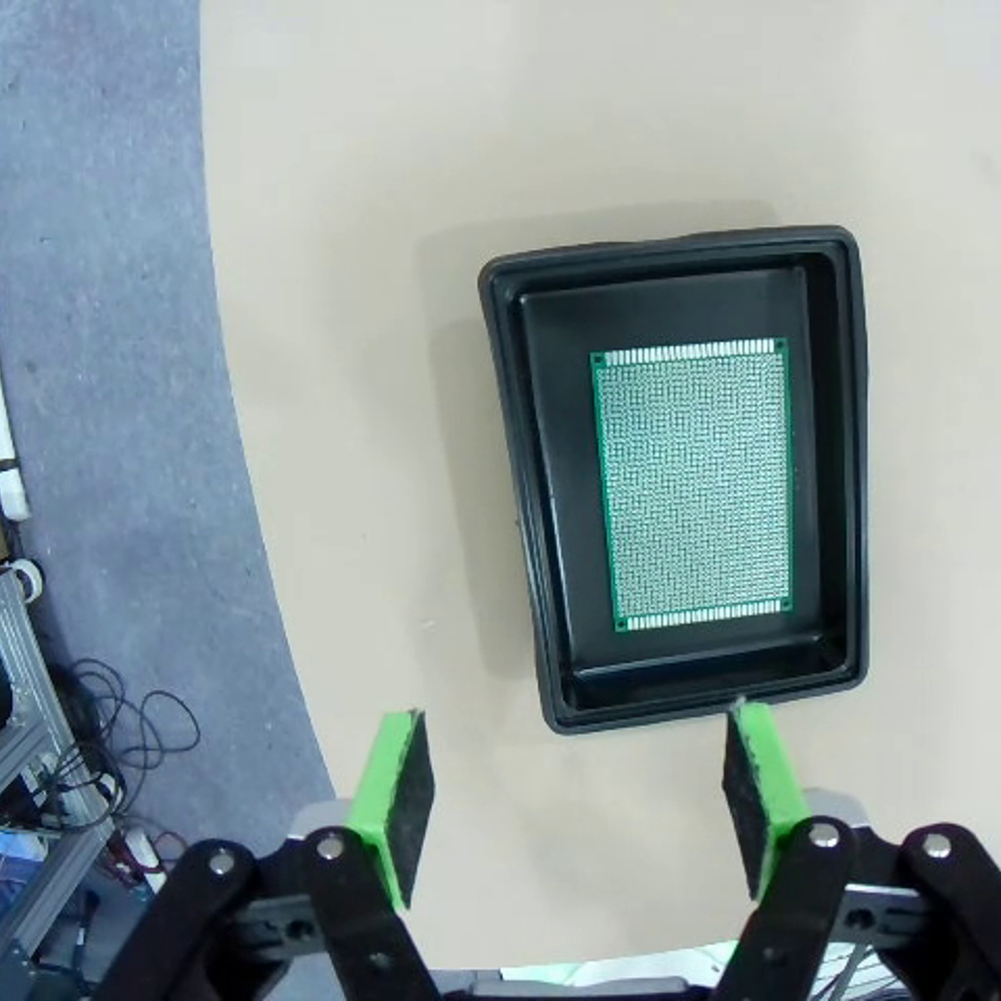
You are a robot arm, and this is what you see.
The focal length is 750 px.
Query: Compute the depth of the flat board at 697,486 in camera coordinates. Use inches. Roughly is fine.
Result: 12 in
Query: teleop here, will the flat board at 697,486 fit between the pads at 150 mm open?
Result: yes
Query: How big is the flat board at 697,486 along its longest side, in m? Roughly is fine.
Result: 0.12 m
